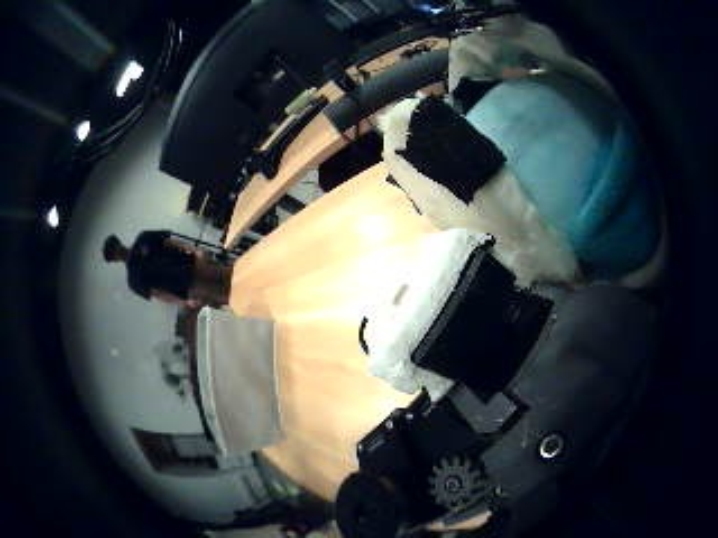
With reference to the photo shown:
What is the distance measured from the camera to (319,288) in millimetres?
316

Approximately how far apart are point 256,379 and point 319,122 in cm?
69.2

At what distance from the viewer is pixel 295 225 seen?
1.416ft

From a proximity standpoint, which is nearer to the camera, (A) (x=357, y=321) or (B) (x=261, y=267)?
(A) (x=357, y=321)

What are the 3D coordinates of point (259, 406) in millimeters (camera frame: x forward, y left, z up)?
(265, 212, -312)

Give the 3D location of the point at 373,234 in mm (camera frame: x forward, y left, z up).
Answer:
(273, -29, 50)

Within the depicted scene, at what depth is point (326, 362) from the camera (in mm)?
264

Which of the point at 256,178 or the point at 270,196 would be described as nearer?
the point at 270,196

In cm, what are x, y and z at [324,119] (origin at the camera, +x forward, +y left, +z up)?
(38.8, 9.1, 41.8)

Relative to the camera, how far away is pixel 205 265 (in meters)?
1.137

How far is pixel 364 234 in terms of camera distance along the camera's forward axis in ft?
0.929

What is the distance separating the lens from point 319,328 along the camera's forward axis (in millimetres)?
292

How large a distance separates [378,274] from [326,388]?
0.216 metres

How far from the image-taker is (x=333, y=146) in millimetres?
325

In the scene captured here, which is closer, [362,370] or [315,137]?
[362,370]

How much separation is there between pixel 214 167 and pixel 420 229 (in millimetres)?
824

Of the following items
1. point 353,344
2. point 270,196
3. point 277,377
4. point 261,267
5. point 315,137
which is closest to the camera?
point 353,344

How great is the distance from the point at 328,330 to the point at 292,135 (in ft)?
2.072

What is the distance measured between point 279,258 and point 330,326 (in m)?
0.260

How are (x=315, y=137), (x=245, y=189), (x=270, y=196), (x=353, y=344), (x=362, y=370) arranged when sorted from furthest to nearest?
(x=245, y=189), (x=270, y=196), (x=315, y=137), (x=353, y=344), (x=362, y=370)

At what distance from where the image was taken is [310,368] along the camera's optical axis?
0.920ft

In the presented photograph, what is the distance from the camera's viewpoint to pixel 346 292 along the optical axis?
0.276 m

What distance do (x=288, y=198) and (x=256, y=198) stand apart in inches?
19.60
